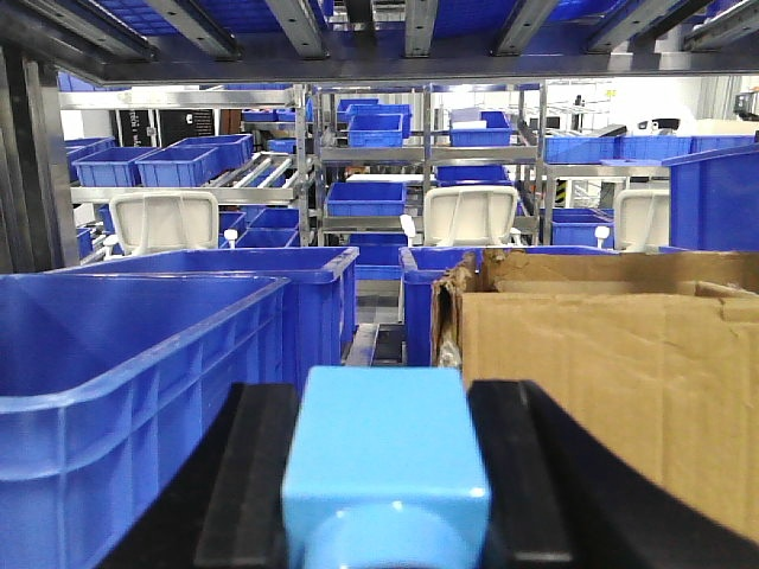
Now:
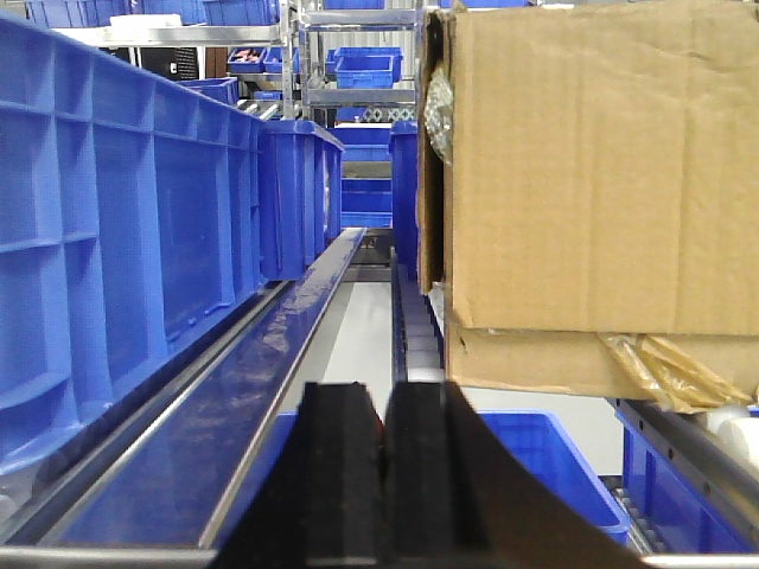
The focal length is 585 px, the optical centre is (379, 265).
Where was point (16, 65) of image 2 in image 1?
[102, 414]
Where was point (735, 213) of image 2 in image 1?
[709, 478]
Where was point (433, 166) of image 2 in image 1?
hidden
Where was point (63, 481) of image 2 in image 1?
out of view
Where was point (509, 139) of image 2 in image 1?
hidden
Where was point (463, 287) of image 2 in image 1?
hidden
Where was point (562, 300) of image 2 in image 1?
hidden
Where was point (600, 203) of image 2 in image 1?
hidden
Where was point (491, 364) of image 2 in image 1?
out of view
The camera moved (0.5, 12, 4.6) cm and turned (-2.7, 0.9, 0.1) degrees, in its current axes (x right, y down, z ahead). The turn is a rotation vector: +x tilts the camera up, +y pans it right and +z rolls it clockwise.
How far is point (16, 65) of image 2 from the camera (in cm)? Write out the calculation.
Same point in image 1: (102, 414)
Lens distortion: small
Corrected for the turn = (102, 414) rotated by (2.7, -0.9, -0.1) degrees = (94, 386)
Parallax in y = 386 - 65 = 321 px
Pixels from centre = 386 - 265 = 121 px
Depth = (focal length * move down - pixels from centre * move ahead) / parallax = (585 * 12 - 121 * 4.6) / 321 = (7020 - 556.6) / 321 = 6463.4 / 321 = 20.1 cm
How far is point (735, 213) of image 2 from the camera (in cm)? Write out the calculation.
Same point in image 1: (709, 478)
Lens distortion: small
Corrected for the turn = (709, 478) rotated by (2.7, -0.9, -0.1) degrees = (692, 445)
Parallax in y = 445 - 213 = 232 px
Pixels from centre = 445 - 265 = 180 px
Depth = (focal length * move down - pixels from centre * move ahead) / parallax = (585 * 12 - 180 * 4.6) / 232 = (7020 - 828) / 232 = 6192 / 232 = 26.7 cm
